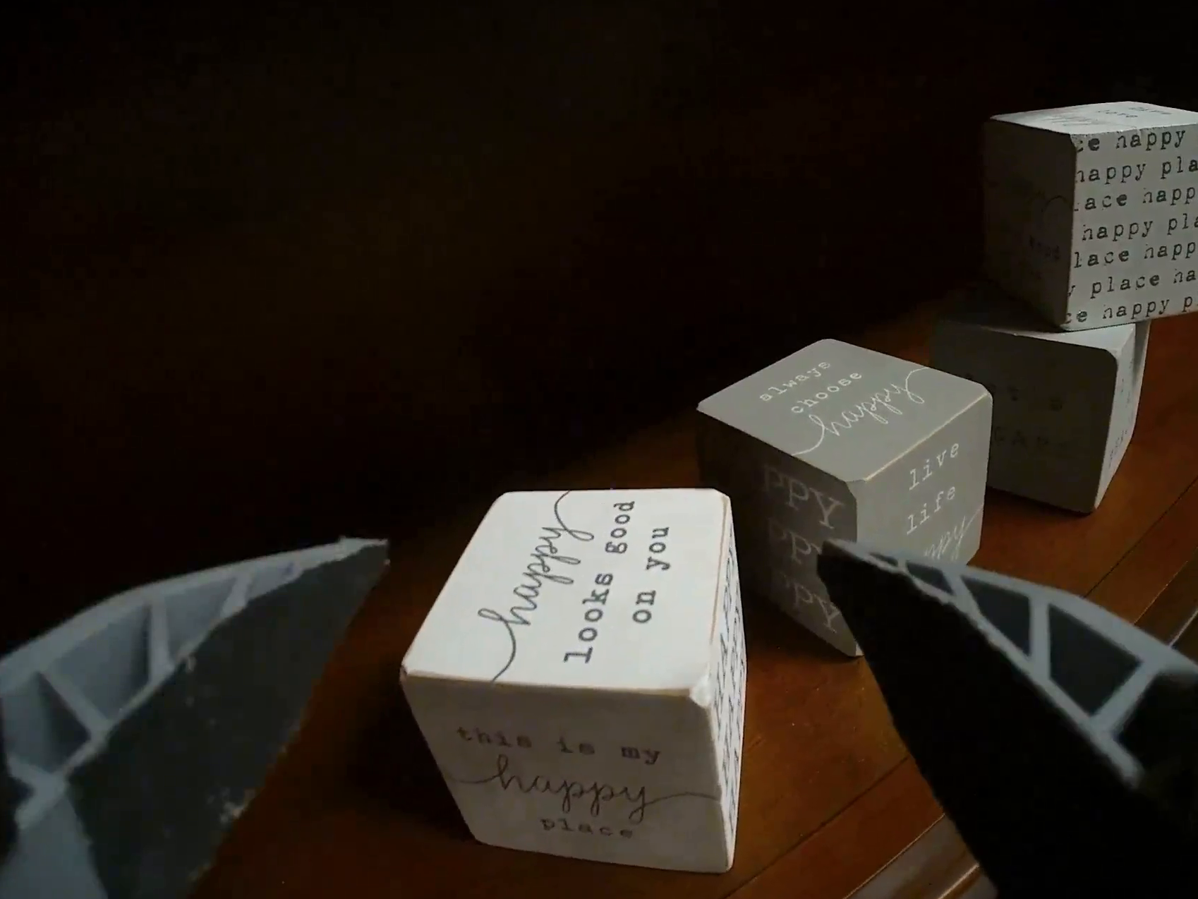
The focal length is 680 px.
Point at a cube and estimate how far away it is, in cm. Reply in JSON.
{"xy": [576, 653], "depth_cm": 15.9}
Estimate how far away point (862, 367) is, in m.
0.261
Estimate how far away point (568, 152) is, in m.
0.383
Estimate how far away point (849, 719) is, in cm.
20.7
